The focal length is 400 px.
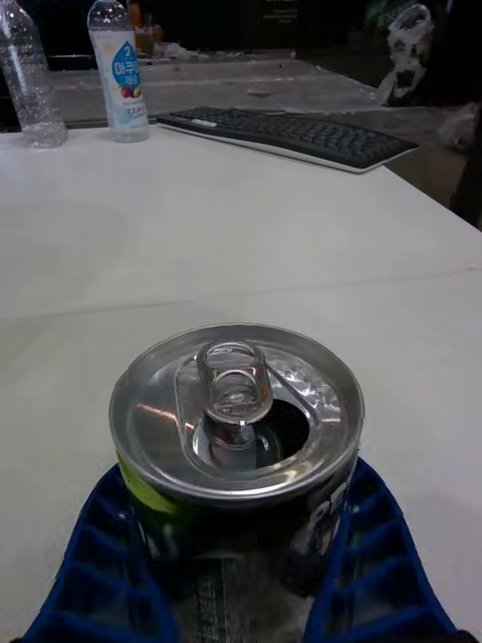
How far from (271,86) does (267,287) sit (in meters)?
5.293

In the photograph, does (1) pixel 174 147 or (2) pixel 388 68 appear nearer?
(1) pixel 174 147

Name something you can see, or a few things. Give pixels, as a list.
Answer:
- upright can (235, 443)

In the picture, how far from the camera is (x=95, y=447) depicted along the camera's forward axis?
0.642 feet

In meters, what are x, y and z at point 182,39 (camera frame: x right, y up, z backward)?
(-0.684, 3.575, -4.889)

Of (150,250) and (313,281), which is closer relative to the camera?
(313,281)

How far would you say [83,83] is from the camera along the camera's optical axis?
4.340 m

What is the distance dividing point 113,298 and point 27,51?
50.1 centimetres

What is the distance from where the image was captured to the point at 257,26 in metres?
4.810

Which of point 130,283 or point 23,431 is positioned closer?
point 23,431

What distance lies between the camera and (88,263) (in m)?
0.337

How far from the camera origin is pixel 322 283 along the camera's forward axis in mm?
307

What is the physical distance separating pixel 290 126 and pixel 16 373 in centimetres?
55.8

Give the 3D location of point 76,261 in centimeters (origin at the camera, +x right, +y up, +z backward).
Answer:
(-13.8, 5.4, -34.1)

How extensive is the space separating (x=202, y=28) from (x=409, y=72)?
2555 mm

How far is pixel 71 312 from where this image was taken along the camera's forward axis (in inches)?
11.14

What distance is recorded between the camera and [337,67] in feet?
16.115

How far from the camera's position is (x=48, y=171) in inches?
20.86
